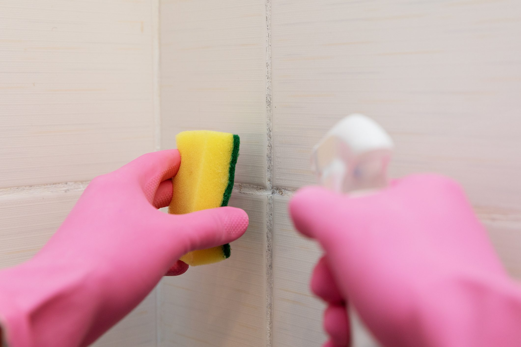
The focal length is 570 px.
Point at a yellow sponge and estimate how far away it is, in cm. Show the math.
Position in the image: (204, 181)
Edge pixels: (199, 264), (208, 131)
Size in the image = sqrt((208 - 199)**2 + (264 - 131)**2) = 133 px
Real size ~ 9.0 cm
Distance from the camera = focal length * real size / size in the image = 570 * 9.0 / 133 = 38.6 cm
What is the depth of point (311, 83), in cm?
37.8
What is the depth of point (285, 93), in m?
0.391
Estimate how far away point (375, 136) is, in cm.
28.5
